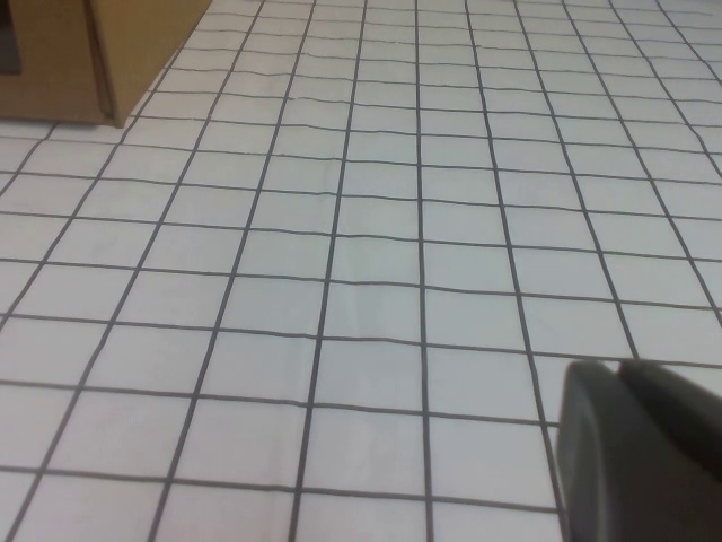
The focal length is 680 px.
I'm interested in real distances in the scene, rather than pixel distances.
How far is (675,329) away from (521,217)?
0.103 meters

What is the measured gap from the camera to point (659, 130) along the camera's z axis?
473 mm

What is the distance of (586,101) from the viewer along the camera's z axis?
0.503 m

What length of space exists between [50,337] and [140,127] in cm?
19.1

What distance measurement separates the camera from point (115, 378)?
289 mm

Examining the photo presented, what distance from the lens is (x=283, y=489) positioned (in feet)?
0.827

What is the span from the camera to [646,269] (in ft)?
1.173

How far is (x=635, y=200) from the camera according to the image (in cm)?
40.6

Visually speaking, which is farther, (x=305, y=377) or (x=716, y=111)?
(x=716, y=111)

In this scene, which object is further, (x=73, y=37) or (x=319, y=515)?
(x=73, y=37)

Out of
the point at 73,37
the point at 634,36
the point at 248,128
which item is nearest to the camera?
the point at 73,37

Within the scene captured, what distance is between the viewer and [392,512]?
0.247 m

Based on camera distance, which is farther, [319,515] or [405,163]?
[405,163]

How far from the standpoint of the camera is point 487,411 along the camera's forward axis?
0.927ft

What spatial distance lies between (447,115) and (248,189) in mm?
161

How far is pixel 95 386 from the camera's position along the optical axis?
0.937 ft

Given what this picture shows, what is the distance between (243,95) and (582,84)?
25.6 cm

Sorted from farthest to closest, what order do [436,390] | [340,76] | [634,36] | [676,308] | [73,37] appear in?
[634,36] → [340,76] → [73,37] → [676,308] → [436,390]

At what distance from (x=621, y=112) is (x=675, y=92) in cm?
6.3

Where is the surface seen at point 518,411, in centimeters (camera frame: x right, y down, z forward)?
(6.9, 5.5, 28.3)

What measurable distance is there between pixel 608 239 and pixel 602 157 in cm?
9.1

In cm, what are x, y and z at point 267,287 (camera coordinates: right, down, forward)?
(-4.1, 0.4, 33.6)

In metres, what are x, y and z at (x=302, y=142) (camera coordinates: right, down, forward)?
(-0.032, -0.088, 0.443)
